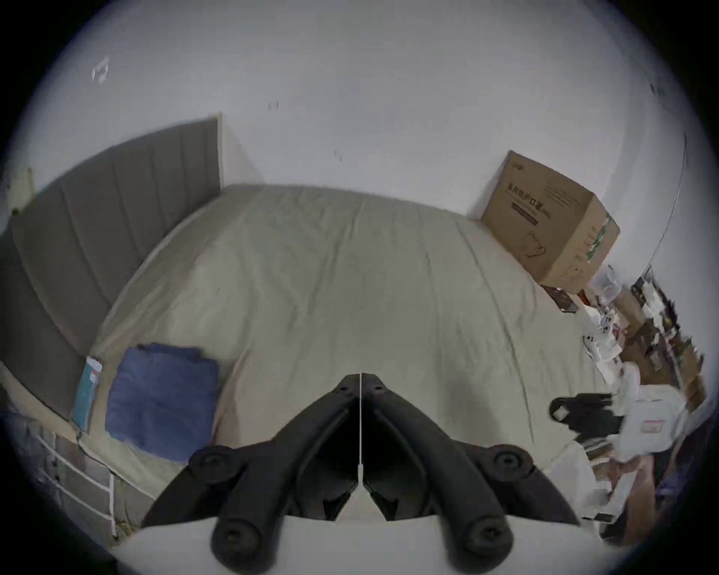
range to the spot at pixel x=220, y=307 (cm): 37.7
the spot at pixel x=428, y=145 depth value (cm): 85.6
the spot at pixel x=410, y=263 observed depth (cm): 61.1
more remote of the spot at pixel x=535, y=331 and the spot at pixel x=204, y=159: spot at pixel x=204, y=159
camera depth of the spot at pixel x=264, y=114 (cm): 68.0
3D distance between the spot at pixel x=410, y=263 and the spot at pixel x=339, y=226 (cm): 26.7
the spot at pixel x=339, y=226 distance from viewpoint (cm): 69.2
